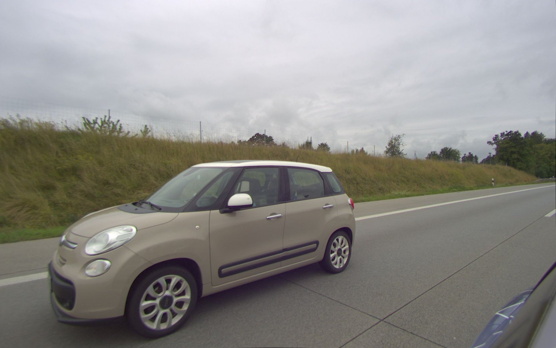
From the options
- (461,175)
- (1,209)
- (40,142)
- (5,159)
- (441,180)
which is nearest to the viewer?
(1,209)

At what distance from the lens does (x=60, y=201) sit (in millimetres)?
9891

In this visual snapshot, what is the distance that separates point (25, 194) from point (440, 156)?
149ft

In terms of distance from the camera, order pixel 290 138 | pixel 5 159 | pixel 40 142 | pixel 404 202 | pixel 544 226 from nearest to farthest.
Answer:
pixel 544 226 → pixel 5 159 → pixel 40 142 → pixel 404 202 → pixel 290 138

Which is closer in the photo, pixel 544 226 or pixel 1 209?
pixel 544 226

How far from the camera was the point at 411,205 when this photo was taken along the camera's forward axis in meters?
13.1

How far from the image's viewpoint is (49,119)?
491 inches

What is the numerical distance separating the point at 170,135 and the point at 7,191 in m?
7.88

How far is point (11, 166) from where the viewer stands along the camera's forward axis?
33.4ft

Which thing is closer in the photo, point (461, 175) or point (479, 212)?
point (479, 212)

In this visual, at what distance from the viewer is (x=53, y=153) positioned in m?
11.5

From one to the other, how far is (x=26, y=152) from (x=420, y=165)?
120 feet

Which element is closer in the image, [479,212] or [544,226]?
[544,226]

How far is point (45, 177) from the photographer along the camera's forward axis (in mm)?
10316

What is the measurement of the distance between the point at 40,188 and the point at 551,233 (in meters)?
15.3

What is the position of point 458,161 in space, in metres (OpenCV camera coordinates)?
(29.78, -1.40, 46.54)

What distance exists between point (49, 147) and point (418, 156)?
125 ft

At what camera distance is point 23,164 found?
34.5ft

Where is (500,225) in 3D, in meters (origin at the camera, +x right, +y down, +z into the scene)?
(6.34, 1.49, 8.07)

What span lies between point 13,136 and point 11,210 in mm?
3712

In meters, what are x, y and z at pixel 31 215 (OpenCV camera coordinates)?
(-7.61, 1.36, 9.03)

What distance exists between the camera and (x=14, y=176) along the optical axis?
9.89 m

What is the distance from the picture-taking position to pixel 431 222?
8.39 metres
